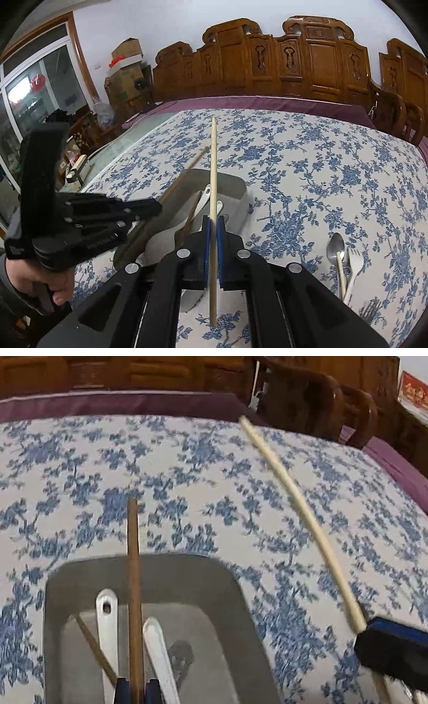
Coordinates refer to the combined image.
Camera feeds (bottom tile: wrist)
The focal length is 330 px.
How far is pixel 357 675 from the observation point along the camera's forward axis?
244 mm

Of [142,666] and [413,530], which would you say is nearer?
[142,666]

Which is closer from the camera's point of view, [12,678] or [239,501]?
[12,678]

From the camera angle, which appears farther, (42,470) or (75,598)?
(42,470)

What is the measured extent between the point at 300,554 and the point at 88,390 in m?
1.01

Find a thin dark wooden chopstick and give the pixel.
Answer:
(135, 587)

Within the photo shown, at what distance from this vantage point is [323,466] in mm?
571

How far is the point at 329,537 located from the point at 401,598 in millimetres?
117

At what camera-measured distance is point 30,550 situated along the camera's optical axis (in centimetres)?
26.1

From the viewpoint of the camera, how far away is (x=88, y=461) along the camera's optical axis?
402 millimetres

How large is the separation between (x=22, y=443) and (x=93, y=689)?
0.40 meters

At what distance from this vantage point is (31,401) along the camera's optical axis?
885mm

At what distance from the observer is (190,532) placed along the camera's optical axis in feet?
1.08

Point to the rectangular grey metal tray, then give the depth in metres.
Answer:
(237, 597), 0.212 metres

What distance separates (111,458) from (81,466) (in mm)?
45

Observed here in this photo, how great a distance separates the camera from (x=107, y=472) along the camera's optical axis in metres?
0.39

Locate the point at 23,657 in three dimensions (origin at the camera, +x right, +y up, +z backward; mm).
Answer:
(-129, -84, -183)

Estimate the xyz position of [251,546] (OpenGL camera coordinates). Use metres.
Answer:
(0.037, -0.016, -0.333)

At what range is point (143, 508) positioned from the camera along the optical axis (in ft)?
1.12
